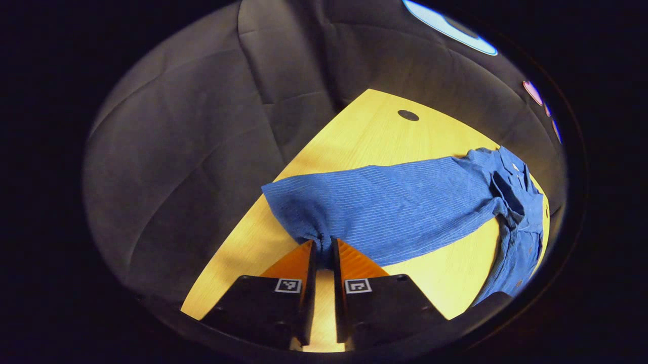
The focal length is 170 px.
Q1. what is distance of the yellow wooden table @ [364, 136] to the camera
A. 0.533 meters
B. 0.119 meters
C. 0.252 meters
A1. C. 0.252 meters

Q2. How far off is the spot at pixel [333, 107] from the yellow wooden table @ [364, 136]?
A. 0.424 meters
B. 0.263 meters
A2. A. 0.424 meters

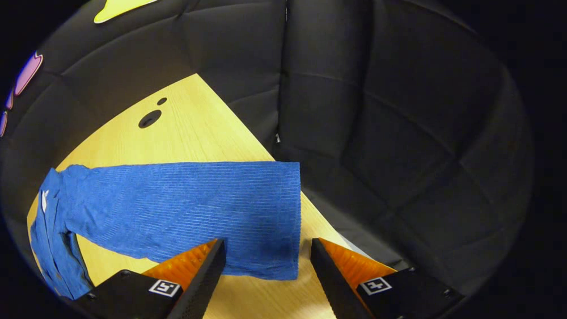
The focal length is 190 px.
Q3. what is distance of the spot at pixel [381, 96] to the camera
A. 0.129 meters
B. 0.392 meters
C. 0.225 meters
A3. B. 0.392 meters

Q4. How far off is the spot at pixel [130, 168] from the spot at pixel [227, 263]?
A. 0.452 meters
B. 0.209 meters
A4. B. 0.209 meters

